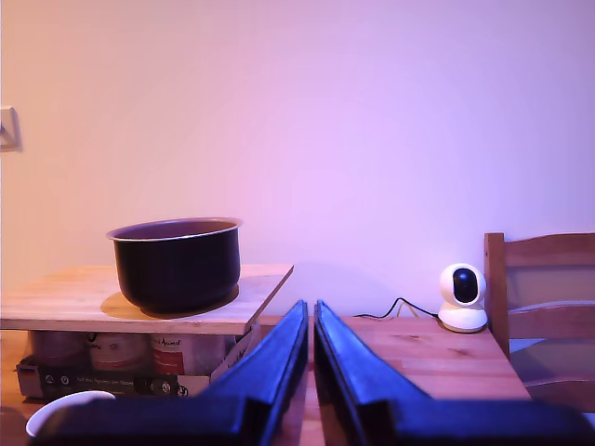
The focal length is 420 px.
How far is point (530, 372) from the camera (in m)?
0.85
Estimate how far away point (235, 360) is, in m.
0.64
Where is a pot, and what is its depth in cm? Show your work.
Position in the image: (178, 265)
Edge pixels: (117, 270), (239, 260)
Apparent size = sqrt((239 - 117)**2 + (270 - 260)**2) = 122 px
Real size ~ 16.0 cm
Depth = focal length * real size / apparent size = 420 * 16.0 / 122 = 55.1 cm
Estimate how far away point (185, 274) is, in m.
0.54
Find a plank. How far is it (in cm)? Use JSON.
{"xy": [75, 299], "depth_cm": 65.5}
